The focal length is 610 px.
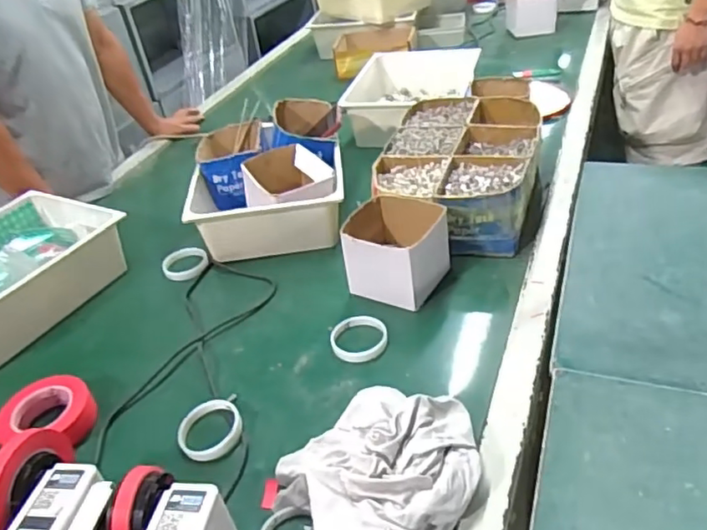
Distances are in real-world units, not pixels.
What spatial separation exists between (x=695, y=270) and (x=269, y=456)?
0.710 meters

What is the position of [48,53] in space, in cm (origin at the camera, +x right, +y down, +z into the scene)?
(-61.9, -42.8, 123.6)

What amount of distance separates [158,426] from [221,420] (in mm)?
92

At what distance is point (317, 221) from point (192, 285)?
0.821 feet

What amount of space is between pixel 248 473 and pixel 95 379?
11.87 inches

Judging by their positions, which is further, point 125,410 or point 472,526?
point 125,410

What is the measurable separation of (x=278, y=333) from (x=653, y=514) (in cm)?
55.4

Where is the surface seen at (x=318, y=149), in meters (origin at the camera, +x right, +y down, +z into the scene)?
(-0.069, -0.231, 1.214)

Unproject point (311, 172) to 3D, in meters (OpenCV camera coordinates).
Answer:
(-0.080, -0.175, 1.154)

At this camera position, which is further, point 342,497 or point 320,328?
point 320,328

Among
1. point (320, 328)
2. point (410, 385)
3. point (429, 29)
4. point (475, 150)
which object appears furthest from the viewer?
point (429, 29)

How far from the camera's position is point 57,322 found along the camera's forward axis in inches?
41.14

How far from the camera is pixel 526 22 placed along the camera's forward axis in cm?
189.5

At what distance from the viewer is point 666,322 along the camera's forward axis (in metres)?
0.862

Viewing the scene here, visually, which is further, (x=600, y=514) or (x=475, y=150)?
(x=475, y=150)

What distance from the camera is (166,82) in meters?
2.363

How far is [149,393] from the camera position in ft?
2.908

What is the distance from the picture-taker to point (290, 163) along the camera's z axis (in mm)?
1177

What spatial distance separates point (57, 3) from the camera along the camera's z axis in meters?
1.255

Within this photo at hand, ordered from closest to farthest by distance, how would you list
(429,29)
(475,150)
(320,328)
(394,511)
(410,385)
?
(394,511), (410,385), (320,328), (475,150), (429,29)

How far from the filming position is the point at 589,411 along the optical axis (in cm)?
76.3

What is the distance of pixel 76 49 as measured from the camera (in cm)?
131.2

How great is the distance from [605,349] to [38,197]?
3.551 feet
